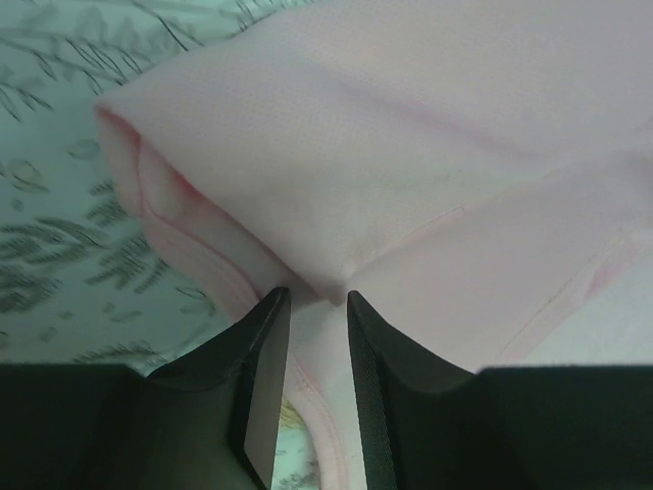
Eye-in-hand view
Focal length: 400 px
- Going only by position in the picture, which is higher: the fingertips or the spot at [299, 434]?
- The fingertips
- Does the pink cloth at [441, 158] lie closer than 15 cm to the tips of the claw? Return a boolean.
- True
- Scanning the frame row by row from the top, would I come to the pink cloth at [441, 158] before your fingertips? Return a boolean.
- True
